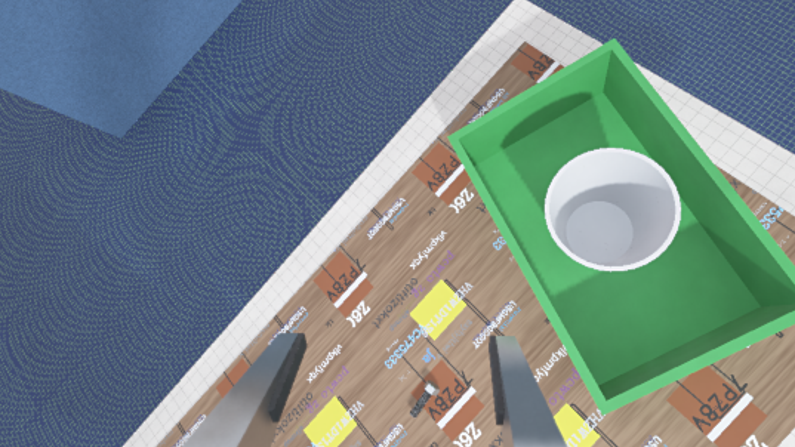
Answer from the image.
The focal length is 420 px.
How far is the cup from where the picture was taken, in cm?
Answer:
I'd estimate 37.3 centimeters.
Where does the bin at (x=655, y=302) sit, left or right, with respect to the gripper?
Answer:
The bin? right.
For the next grasp on the cup, shift left or shift right?
Answer:
Right, as far as I can tell.
Is the spot at (x=544, y=230) found on the right side of the jaws from the camera's view? (yes/no)
Answer:
Yes
Is the bolt at a distance of less than 10 centimeters from the tips of the gripper fingers? (yes/no)
Answer:
No
To center the gripper on the spot at (x=754, y=421), go left or right?
Answer:
Looks like right.
